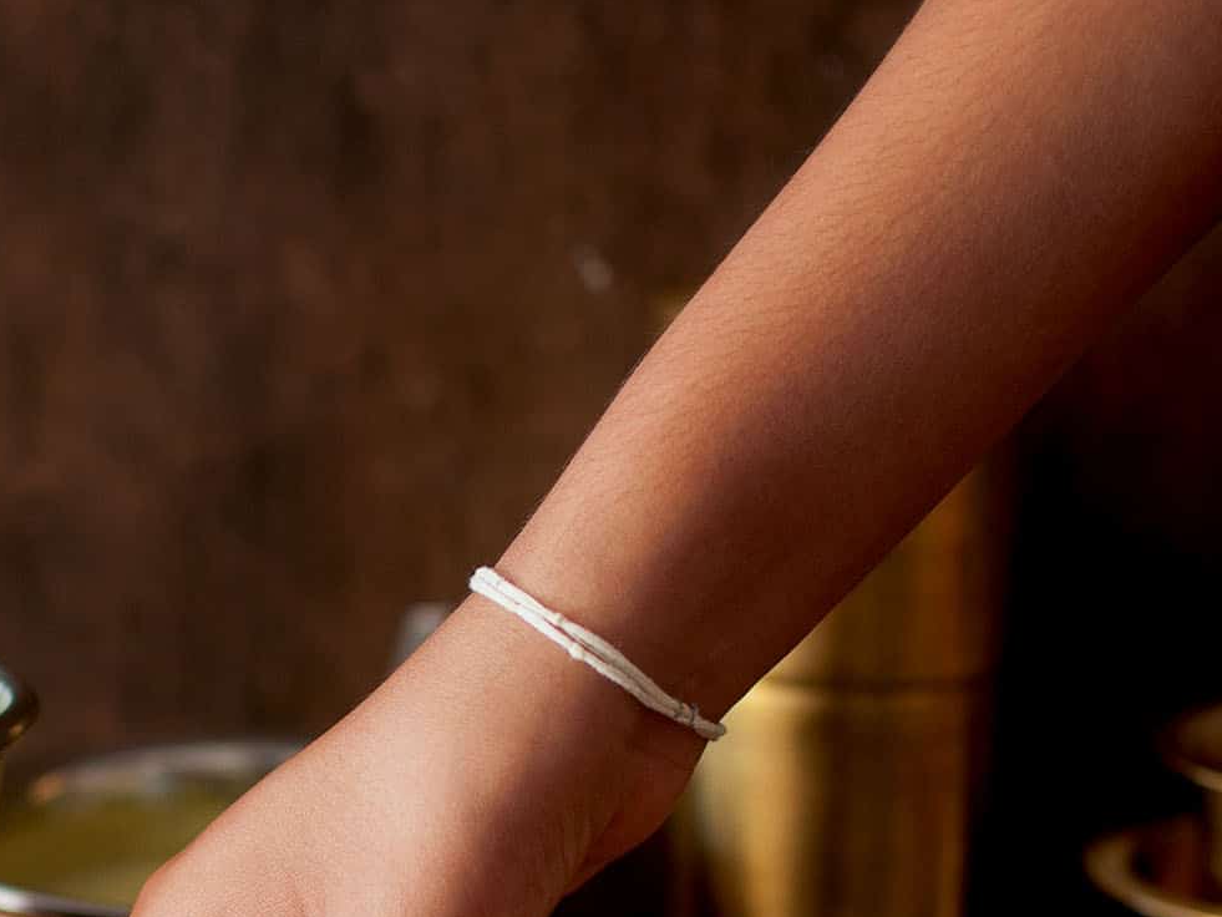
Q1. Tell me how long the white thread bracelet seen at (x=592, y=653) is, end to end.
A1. 5.2cm

